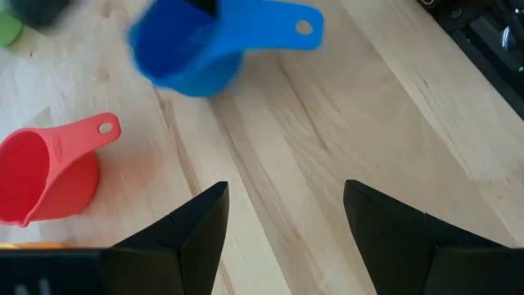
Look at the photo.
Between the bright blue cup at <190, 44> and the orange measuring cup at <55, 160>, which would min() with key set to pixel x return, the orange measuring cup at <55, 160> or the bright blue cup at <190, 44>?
the orange measuring cup

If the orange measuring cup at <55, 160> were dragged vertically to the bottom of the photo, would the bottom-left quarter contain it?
yes

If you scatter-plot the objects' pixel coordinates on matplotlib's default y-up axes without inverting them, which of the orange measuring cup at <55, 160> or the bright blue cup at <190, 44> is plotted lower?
the bright blue cup

